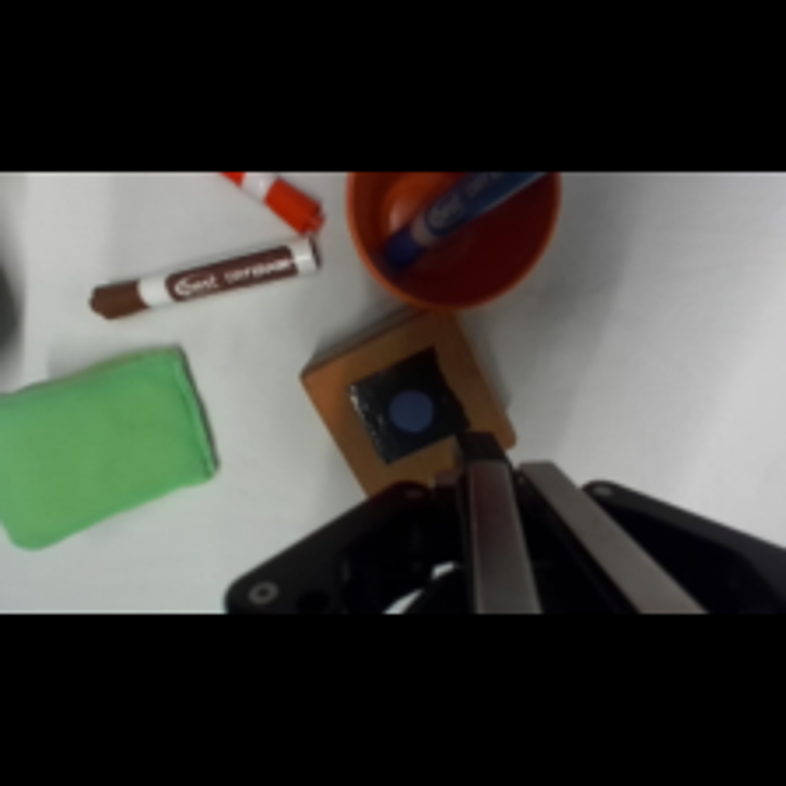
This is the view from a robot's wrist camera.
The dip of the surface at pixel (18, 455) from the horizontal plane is 30 degrees.
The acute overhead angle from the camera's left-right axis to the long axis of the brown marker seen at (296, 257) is 13 degrees.
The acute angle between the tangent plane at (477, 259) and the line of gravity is 13 degrees.
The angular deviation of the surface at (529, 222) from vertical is 9 degrees.
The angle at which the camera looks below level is 76 degrees.
